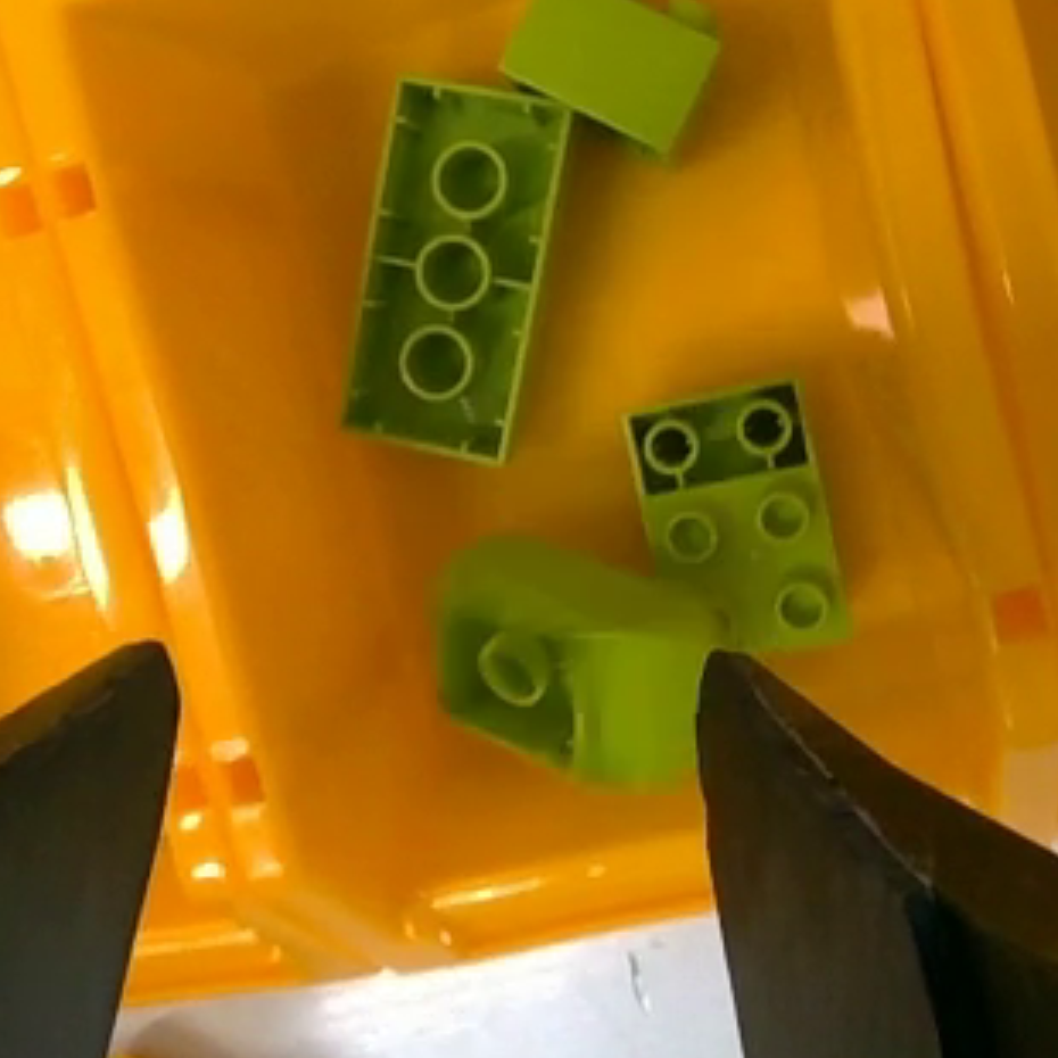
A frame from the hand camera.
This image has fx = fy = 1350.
[request] If x runs from the photo's left edge rightward, is the lime green plastic brick seen at 469,182's x minus the lime green lego seen at 629,63's x positive?
A) yes
B) no
[reply] B)
[request] If this photo were printed on thin paper and viewed through the back against a light, would the lime green lego seen at 629,63 appear to the right or left of the lime green plastic brick seen at 469,182?
A) right
B) left
[reply] B)
